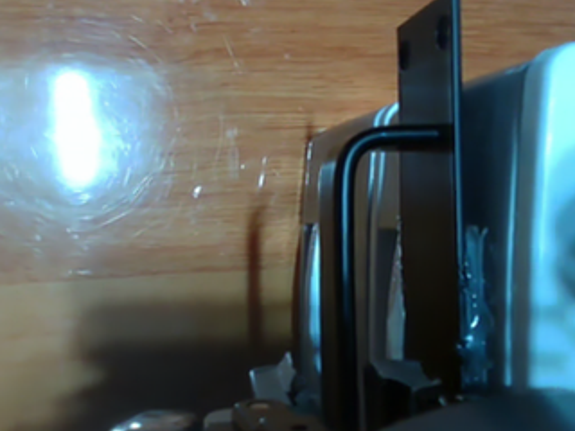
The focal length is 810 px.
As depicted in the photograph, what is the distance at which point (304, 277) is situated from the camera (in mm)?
359

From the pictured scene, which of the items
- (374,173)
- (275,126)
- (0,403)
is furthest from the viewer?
(275,126)

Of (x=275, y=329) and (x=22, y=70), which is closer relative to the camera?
(x=22, y=70)

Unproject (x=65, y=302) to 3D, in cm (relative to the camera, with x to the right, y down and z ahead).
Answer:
(-9.8, 3.9, 35.4)

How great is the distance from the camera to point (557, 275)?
7.55 inches

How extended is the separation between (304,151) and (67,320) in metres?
0.133

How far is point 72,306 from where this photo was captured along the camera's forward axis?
35.5 cm

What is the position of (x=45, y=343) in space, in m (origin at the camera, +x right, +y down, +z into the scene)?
(-0.107, 0.057, 0.352)

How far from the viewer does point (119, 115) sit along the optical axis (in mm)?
359

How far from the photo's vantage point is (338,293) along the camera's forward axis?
0.644 ft

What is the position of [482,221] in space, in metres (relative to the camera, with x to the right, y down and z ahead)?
(0.048, 0.002, 0.209)

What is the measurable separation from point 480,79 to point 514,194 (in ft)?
0.122

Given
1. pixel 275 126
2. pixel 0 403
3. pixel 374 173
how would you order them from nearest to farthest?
pixel 374 173 < pixel 0 403 < pixel 275 126

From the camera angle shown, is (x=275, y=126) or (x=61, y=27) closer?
(x=61, y=27)

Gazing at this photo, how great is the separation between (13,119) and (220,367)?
145mm

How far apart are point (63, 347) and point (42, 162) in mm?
83

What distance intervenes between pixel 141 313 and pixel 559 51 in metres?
0.227

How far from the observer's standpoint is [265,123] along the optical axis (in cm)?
37.5

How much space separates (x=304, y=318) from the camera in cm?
36.5

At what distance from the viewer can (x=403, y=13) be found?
15.35 inches

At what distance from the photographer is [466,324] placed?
0.677 feet

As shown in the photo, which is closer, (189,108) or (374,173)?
(374,173)

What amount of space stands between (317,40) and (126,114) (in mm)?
95
